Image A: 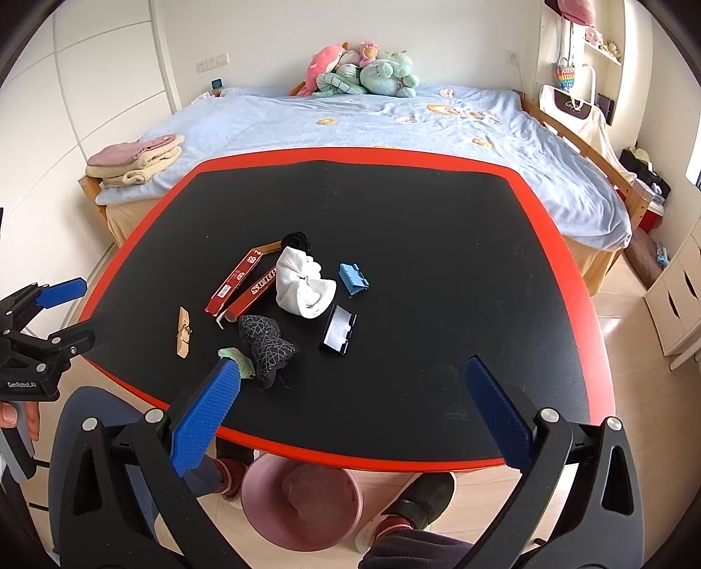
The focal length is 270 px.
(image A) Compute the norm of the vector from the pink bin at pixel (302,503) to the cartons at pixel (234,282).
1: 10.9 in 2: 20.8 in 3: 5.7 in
2
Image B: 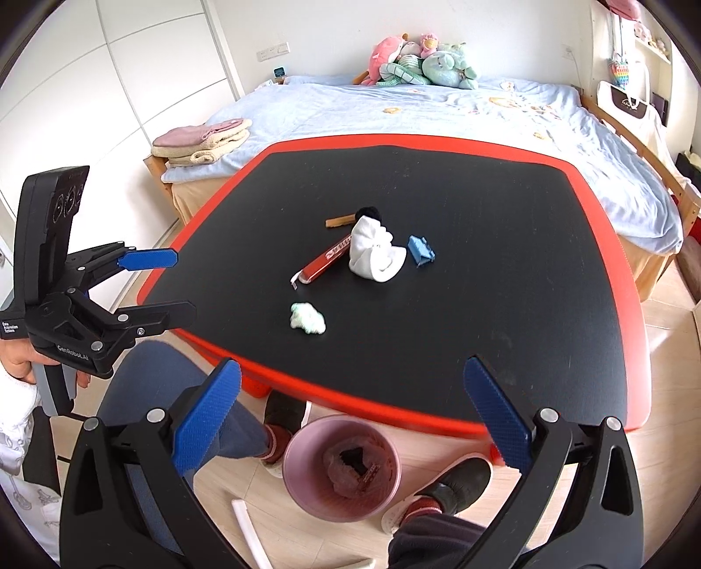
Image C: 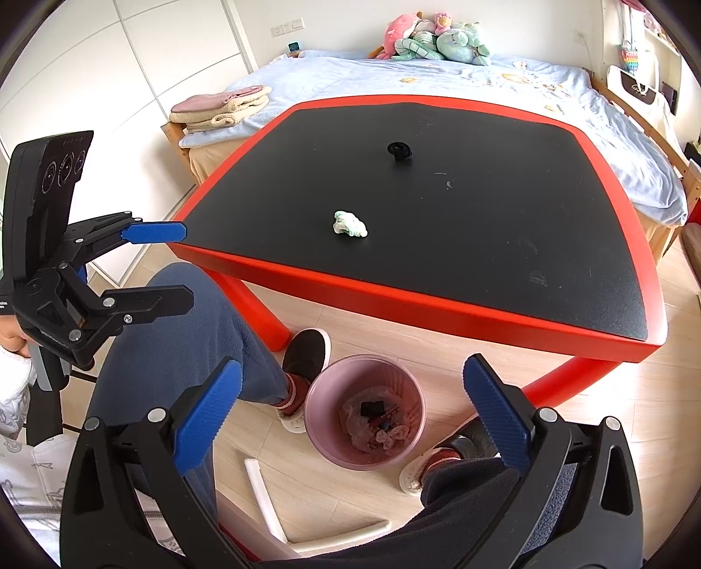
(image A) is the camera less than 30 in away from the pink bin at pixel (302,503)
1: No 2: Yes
2
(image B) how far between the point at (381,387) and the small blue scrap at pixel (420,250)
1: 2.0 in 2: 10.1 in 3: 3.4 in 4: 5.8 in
4
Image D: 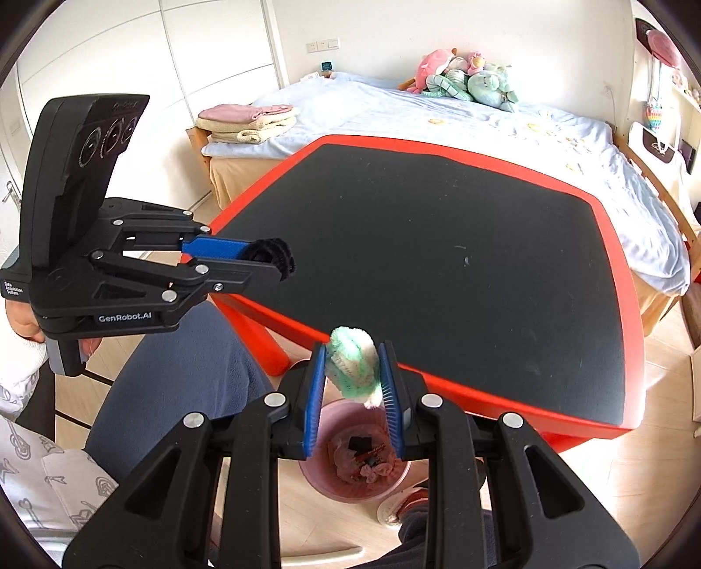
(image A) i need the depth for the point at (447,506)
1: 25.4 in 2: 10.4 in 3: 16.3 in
3
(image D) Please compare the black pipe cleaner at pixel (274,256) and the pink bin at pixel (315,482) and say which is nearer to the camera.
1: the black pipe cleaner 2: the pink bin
1
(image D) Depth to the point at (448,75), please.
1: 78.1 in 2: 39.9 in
2
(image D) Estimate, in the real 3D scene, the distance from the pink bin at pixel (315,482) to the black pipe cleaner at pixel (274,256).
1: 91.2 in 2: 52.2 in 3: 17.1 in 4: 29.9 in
3
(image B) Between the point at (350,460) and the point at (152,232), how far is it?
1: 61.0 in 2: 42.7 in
1
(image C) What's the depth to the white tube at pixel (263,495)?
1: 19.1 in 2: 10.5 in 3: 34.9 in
1
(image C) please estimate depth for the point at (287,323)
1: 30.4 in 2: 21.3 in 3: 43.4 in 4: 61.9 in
1
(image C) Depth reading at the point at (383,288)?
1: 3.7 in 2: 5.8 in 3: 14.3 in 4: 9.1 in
4
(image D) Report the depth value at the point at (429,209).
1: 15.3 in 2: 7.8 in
1
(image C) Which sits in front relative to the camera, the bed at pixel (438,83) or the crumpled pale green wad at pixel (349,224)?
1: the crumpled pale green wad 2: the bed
1
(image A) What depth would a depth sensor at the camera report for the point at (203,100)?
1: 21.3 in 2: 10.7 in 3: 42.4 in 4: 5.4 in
3
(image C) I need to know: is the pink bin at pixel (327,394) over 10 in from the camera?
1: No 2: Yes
2
